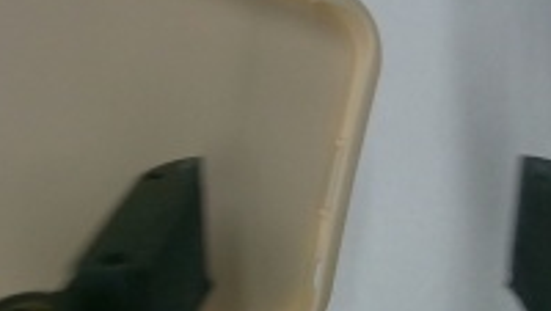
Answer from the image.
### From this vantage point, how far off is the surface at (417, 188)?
20.8 cm

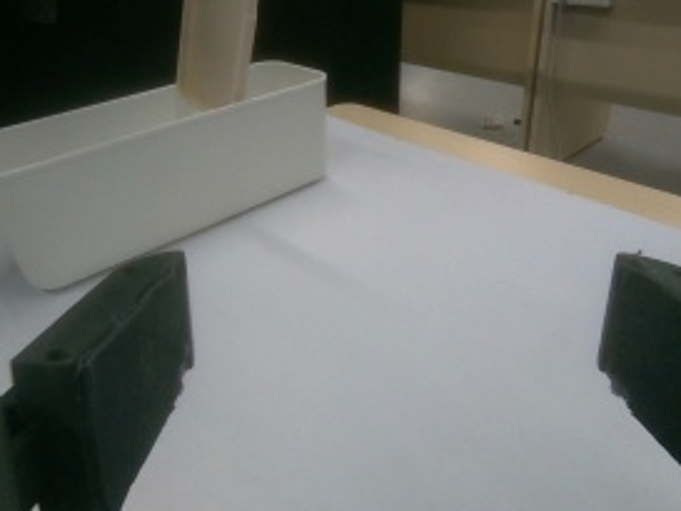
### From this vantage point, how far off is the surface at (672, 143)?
206.0 cm

